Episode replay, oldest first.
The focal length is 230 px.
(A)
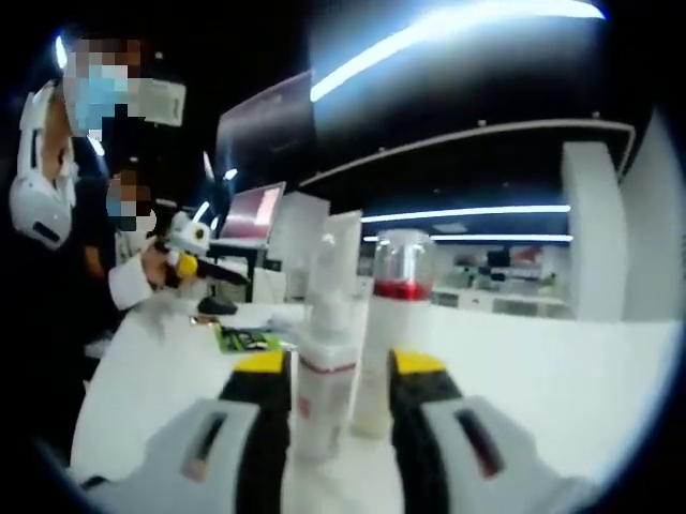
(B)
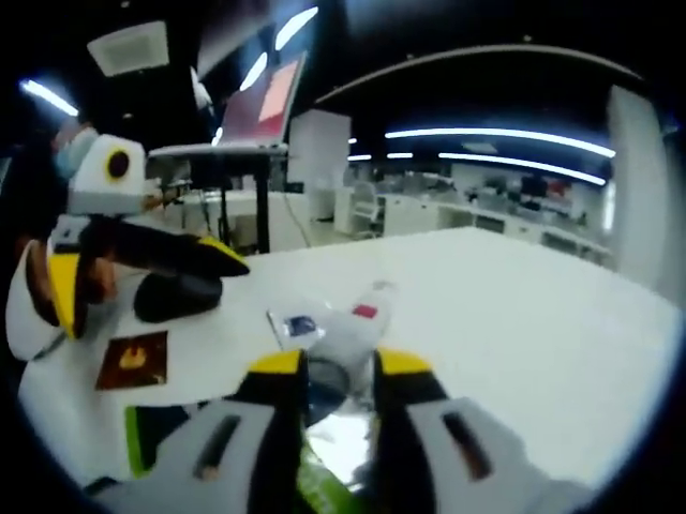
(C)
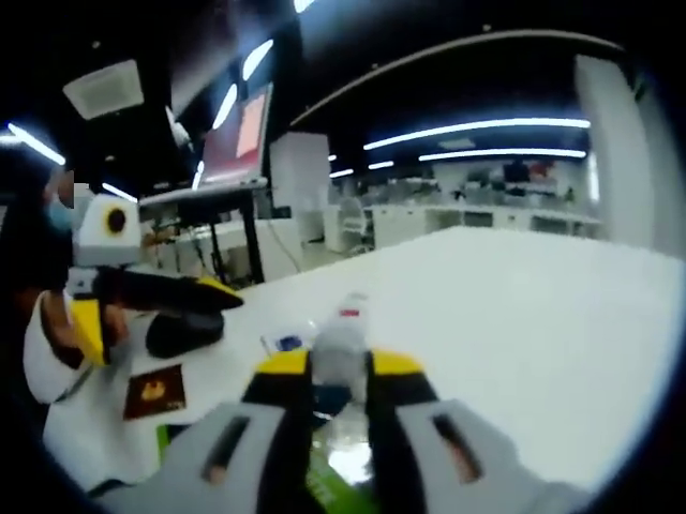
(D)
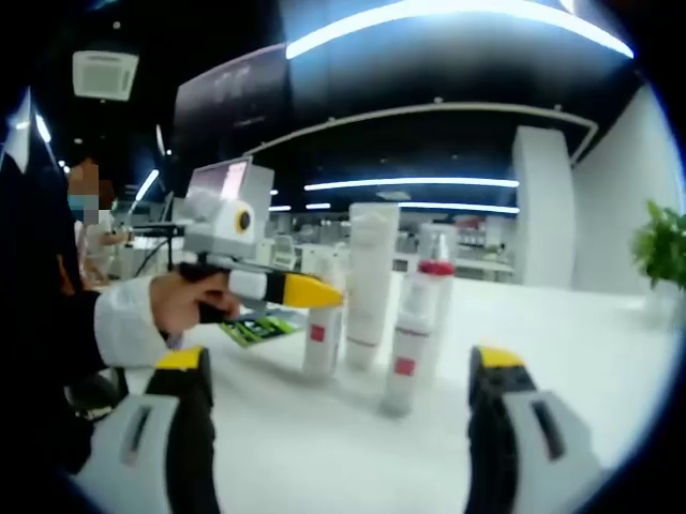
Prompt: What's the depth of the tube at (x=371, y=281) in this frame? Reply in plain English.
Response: I'd say 23.2 cm.

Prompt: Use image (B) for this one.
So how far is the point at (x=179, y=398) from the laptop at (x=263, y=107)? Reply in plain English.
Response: approx 55.0 cm

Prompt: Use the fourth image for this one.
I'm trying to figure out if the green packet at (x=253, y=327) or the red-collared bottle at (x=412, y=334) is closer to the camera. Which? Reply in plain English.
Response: It looks like the red-collared bottle is nearer.

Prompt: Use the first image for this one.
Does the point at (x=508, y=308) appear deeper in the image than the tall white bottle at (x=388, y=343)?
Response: Yep.

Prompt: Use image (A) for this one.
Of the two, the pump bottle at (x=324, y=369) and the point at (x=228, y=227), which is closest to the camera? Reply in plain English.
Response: The pump bottle at (x=324, y=369) is the nearer one.

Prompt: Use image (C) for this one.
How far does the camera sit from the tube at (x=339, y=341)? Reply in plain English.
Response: That's 12.2 cm.

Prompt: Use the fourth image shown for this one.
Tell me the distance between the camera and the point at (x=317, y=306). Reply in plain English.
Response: Estimated at 18.5 cm.

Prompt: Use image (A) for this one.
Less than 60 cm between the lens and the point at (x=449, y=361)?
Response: Yep.

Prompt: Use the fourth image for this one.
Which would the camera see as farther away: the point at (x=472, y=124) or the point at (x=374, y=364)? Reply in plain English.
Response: The more distant is the point at (x=472, y=124).

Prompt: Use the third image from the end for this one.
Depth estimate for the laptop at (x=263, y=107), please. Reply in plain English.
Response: Maybe 42.0 cm.

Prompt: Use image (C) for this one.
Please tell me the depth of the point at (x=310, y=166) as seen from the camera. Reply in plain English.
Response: It's 433.4 cm away.

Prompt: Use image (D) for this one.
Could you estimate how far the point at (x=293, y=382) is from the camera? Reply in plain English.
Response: The point at (x=293, y=382) sits about 20.5 cm away.

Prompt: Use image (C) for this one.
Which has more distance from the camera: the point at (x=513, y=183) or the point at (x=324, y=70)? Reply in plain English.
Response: The point at (x=513, y=183) is the farther one.

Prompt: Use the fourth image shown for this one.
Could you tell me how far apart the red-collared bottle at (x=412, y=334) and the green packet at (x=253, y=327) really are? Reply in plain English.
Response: 27.5 cm or so.

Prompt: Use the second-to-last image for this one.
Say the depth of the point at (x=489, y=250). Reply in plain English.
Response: Depth: 46.1 cm.

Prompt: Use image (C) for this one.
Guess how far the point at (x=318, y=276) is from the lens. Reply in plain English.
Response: It's 40.4 cm away.

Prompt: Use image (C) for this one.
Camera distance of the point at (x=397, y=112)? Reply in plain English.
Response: The camera is 377.0 cm from the point at (x=397, y=112).

